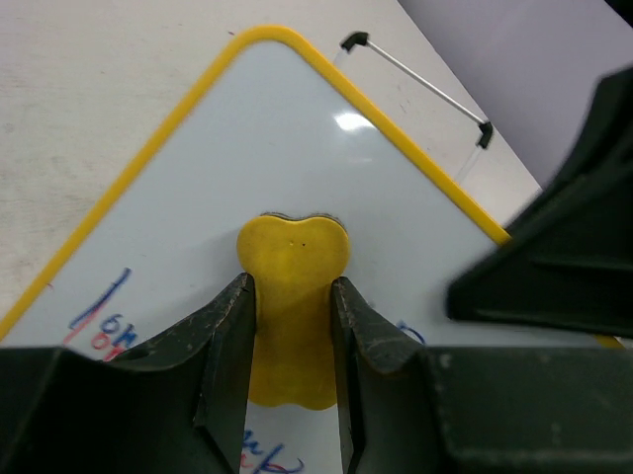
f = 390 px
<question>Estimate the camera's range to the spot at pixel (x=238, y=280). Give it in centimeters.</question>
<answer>13.5</answer>
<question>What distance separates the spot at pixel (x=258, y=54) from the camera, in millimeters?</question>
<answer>141</answer>
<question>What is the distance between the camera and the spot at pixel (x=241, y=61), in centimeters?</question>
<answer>14.1</answer>
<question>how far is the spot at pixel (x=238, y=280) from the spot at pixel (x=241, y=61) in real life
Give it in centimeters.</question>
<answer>8.0</answer>
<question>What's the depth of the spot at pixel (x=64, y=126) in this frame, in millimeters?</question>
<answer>280</answer>
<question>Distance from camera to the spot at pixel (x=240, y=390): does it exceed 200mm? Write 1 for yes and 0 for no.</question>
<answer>0</answer>
